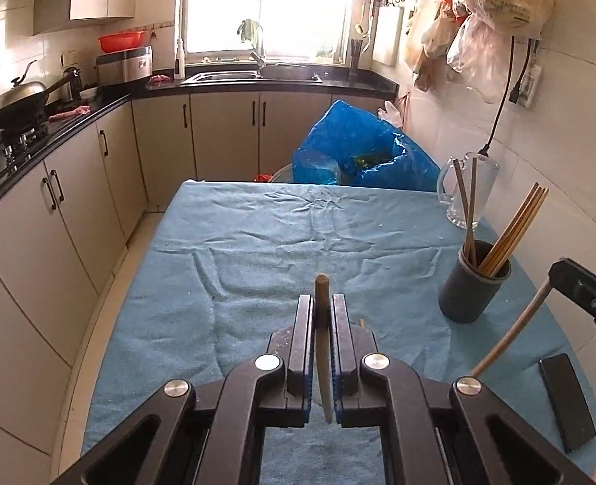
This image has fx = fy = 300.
less depth (the point at (498, 110) vs the point at (221, 364)) = The point at (221, 364)
less depth (the point at (315, 450) vs the point at (275, 311)) = The point at (315, 450)
less depth (the point at (444, 416) vs the point at (231, 346)) = The point at (444, 416)
the point at (134, 163) camera distance = 146.7 centimetres
the point at (275, 311) → the point at (134, 163) length = 151.2 centimetres
